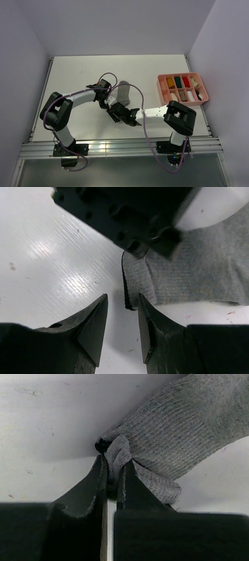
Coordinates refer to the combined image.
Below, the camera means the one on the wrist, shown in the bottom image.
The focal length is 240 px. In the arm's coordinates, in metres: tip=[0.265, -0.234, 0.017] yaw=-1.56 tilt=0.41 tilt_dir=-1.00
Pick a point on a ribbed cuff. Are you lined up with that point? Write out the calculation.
Ribbed cuff: at (134, 440)
Going straight down, the gripper lands at: (112, 450)
Offset right in the picture ≈ 0.013 m
Offset up in the picture ≈ 0.009 m
Picture right, in the arm's axes = (cos(yaw), sin(yaw)) = (cos(-1.56), sin(-1.56)) = (0.011, -1.000)
Picture up, in the arm's axes = (-sin(yaw), cos(yaw)) = (1.000, 0.011)
Move = offset right * picture right + offset up * picture up = 0.013 * (0.011, -1.000) + 0.009 * (1.000, 0.011) = (0.009, -0.013) m
Target = tip + move = (0.265, -0.234) + (0.009, -0.013) = (0.274, -0.247) m
Distance to move = sqrt(0.009^2 + (-0.013)^2) = 0.016 m
Lined up (within 0.02 m)? 0.016 < 0.02, so yes
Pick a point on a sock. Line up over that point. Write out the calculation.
Sock: at (240, 387)
Going straight down, the gripper lands at: (112, 450)
Offset right in the picture ≈ 0.078 m
Offset up in the picture ≈ 0.037 m
Picture right, in the arm's axes = (cos(yaw), sin(yaw)) = (cos(-1.56), sin(-1.56)) = (0.011, -1.000)
Picture up, in the arm's axes = (-sin(yaw), cos(yaw)) = (1.000, 0.011)
Move = offset right * picture right + offset up * picture up = 0.078 * (0.011, -1.000) + 0.037 * (1.000, 0.011) = (0.038, -0.078) m
Target = tip + move = (0.265, -0.234) + (0.038, -0.078) = (0.303, -0.312) m
Distance to move = sqrt(0.038^2 + (-0.078)^2) = 0.087 m
Lined up to begin with (within 0.02 m)? 0.087 >= 0.02, so no
